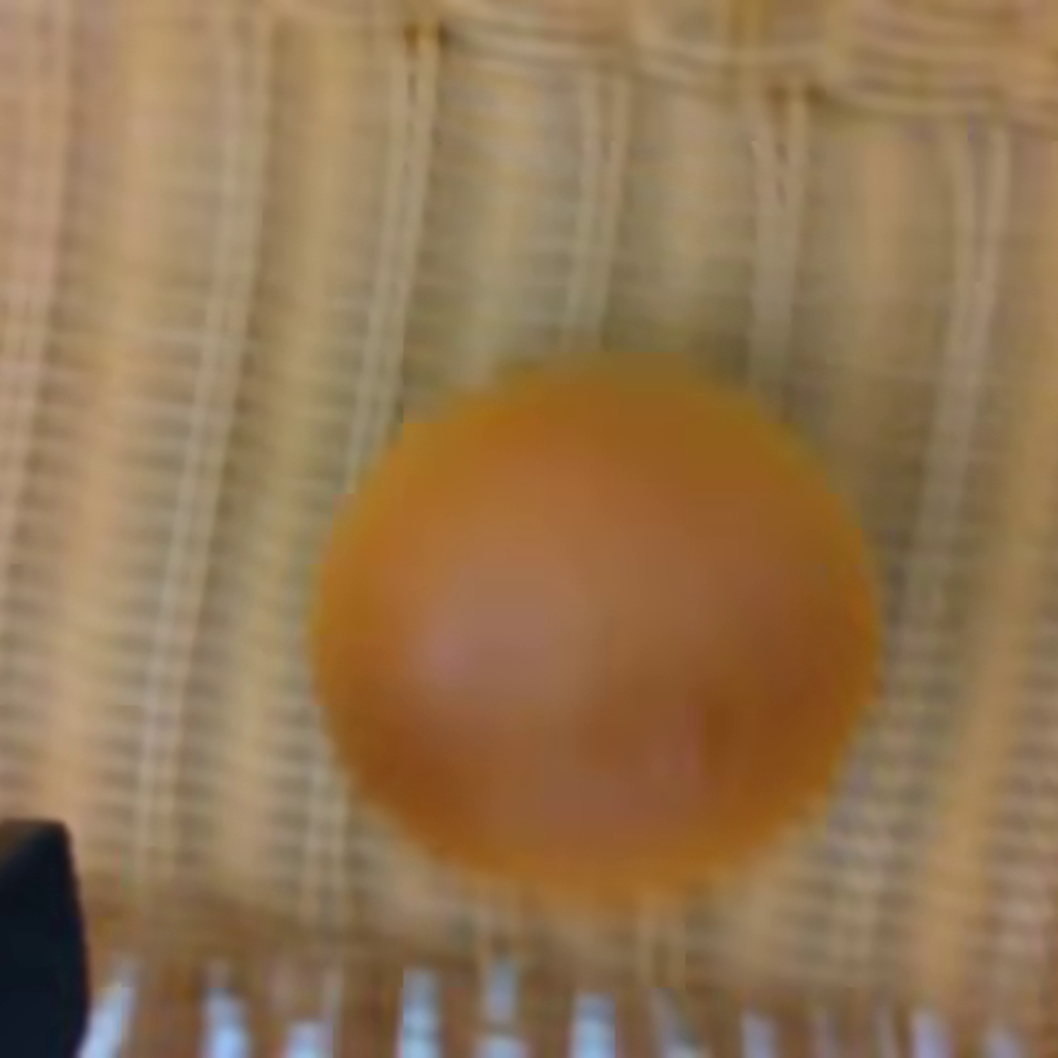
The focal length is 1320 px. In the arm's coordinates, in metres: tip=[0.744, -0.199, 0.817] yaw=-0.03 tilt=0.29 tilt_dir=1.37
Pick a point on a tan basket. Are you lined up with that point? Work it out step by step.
Tan basket: at (170, 247)
Going straight down, the gripper lands at: (543, 685)
Error right in the picture ~ -0.053 m
Error up in the picture ~ 0.064 m
Picture right, in the arm's axes = (cos(yaw), sin(yaw)) = (cos(-0.03), sin(-0.03)) = (1.000, -0.030)
Picture up, in the arm's axes = (-sin(yaw), cos(yaw)) = (0.030, 1.000)
Move = error right * picture right + error up * picture up = -0.053 * (1.000, -0.030) + 0.064 * (0.030, 1.000) = (-0.051, 0.066) m
Target = tip + move = (0.744, -0.199) + (-0.051, 0.066) = (0.693, -0.133) m
Distance to move = sqrt((-0.051)**2 + 0.066**2) = 0.083 m
Lined up (within 0.02 m)? 0.083 >= 0.02, so no
